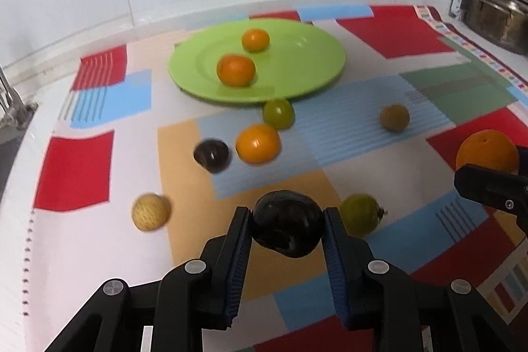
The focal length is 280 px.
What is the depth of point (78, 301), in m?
0.13
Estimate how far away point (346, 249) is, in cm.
8.5
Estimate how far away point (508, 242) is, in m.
0.16
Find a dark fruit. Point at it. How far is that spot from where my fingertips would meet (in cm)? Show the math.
Where the fingertips would meet: at (285, 216), depth ≈ 13.1 cm
Dark fruit: at (287, 229), depth ≈ 10.1 cm
Forward = object depth - fingertip depth = 10.1 - 13.1 = -3.0 cm
Right of the fingertips ≈ 0.1 cm
Down from the fingertips ≈ -0.3 cm
Straight-line distance = √(forward² + right² + down²) = √((-3.0)² + 0.1² + (-0.3)²) = 3.0 cm
